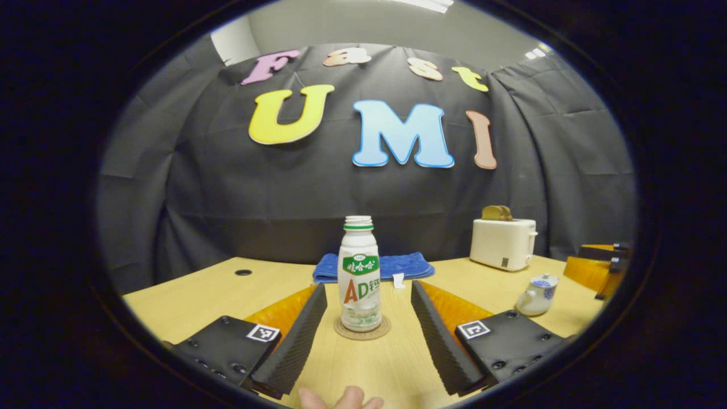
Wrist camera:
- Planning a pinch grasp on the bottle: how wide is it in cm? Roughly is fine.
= 6
